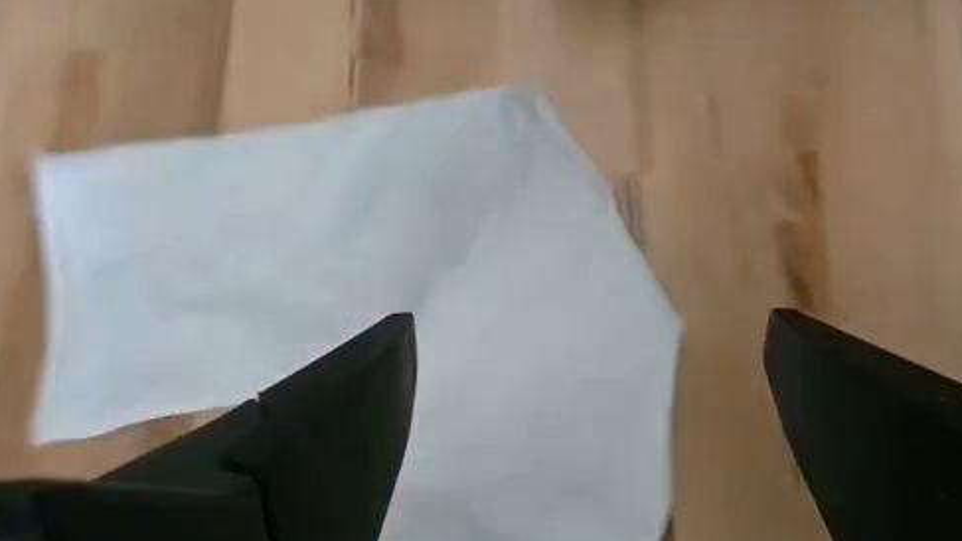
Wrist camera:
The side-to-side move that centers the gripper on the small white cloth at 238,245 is 10 cm to the left.
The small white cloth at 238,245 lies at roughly 19 cm from the camera.
